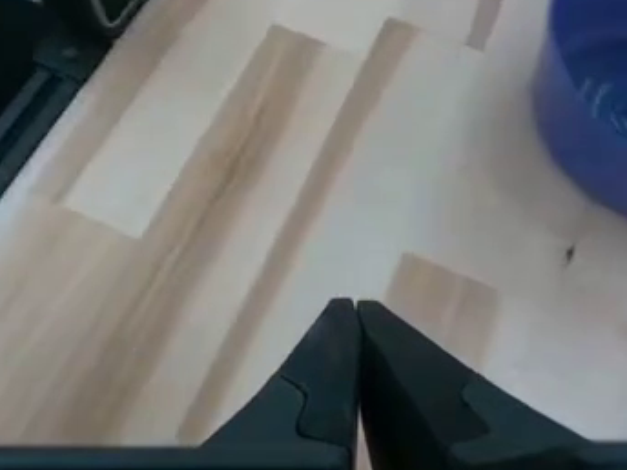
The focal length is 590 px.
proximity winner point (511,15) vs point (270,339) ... Point (270,339).
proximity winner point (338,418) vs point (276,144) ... Point (338,418).
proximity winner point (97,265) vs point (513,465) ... Point (513,465).
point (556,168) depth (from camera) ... 22.7 centimeters.
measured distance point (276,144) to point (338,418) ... 16.9 centimeters.
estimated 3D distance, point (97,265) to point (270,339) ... 6.5 centimeters.
